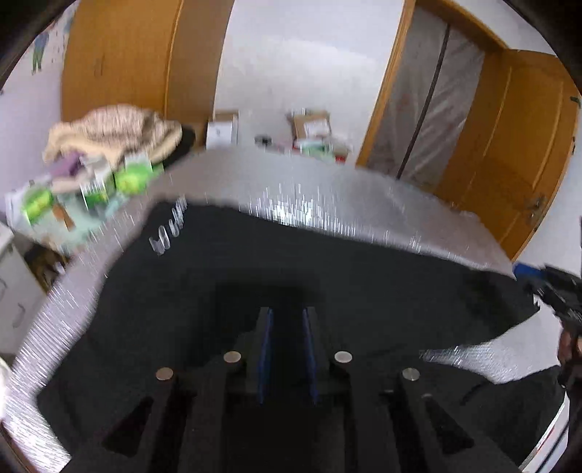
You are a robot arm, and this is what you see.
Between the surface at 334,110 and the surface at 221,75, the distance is 72.3 cm.
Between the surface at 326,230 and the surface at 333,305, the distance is 12.8 cm.
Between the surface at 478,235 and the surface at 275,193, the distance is 58.2 cm.
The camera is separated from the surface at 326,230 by 30.0 cm.
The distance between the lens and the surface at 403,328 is 19.4 cm.
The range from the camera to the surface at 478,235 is 47.2 cm.
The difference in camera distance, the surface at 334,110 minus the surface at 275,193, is 74.4 cm.
